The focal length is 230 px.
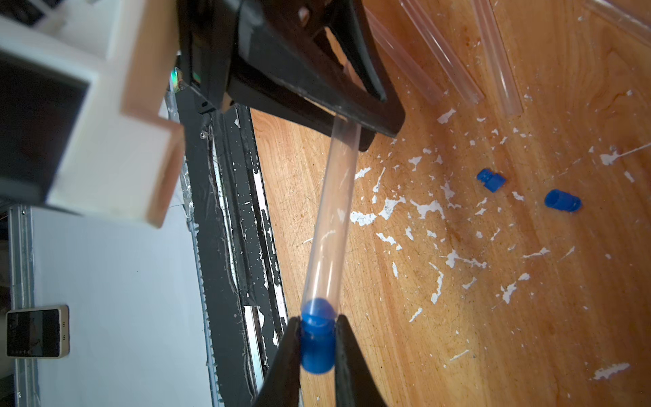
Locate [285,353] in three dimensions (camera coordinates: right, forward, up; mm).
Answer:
(-10, 70, -45)

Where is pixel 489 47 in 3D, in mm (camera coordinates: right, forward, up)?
(181, 241, 149)

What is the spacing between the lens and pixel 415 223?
0.819 feet

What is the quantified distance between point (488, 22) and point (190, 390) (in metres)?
0.559

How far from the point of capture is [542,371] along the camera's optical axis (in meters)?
0.211

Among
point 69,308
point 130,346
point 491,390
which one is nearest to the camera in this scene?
point 491,390

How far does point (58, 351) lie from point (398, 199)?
588mm

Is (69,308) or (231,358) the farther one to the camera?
(69,308)

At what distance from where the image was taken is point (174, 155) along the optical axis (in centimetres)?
6.8

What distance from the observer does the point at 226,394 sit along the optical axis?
0.980 feet

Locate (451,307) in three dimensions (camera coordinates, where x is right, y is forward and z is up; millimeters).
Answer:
(137, 235, -105)

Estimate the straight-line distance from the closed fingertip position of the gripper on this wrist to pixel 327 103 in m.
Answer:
0.092

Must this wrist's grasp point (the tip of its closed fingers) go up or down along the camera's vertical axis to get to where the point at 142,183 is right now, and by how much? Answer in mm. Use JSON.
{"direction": "up", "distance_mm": 54}

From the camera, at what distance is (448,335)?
0.234 meters

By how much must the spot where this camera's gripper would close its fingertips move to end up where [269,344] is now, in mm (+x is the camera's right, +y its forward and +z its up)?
(-63, 193, -122)

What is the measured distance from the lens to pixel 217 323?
0.310 m

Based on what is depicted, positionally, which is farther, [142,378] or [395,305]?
[142,378]

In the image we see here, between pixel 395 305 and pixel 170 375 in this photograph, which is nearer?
pixel 395 305

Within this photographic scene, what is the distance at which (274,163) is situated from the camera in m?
0.303

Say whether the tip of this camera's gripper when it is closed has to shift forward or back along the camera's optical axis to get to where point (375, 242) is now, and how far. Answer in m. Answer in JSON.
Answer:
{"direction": "forward", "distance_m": 0.165}

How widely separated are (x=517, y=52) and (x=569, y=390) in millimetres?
303

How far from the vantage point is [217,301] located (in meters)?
0.312

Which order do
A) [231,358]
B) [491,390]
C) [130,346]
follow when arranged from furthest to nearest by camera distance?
[130,346]
[231,358]
[491,390]

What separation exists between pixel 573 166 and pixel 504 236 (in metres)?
0.086

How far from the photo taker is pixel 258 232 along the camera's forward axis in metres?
0.303

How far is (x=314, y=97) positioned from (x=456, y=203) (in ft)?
0.678

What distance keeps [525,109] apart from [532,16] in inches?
3.59
